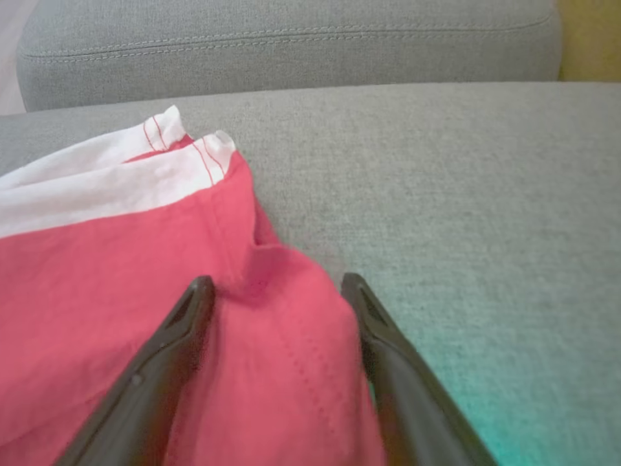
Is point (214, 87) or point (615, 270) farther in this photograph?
point (214, 87)

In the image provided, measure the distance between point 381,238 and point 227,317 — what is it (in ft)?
0.194

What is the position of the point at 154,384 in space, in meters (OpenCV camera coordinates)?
(-0.033, 0.033, 0.063)

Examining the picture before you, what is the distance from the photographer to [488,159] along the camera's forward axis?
14.2 centimetres

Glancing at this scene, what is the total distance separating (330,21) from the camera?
280 millimetres

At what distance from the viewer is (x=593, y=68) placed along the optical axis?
0.328 m

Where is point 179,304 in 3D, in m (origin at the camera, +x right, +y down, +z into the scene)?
(-0.037, 0.020, 0.085)

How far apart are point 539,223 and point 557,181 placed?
27 millimetres

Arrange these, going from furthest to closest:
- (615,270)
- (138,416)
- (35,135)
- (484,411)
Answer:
(35,135)
(615,270)
(484,411)
(138,416)

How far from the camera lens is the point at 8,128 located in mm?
160

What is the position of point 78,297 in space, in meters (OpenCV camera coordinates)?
(-0.072, 0.020, 0.090)

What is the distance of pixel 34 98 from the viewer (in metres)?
0.291

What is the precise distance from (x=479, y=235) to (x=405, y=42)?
23.3 cm

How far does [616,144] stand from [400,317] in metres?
0.137

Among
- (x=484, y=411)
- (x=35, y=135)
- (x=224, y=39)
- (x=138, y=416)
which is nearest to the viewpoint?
(x=138, y=416)

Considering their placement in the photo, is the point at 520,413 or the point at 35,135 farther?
the point at 35,135

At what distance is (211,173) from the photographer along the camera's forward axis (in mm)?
121

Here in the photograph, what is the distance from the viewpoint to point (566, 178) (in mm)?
137

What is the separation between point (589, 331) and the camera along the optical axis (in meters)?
0.098

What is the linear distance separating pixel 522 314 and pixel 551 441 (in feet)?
0.111

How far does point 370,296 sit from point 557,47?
0.362m

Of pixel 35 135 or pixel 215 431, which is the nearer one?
pixel 215 431

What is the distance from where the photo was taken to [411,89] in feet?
0.592
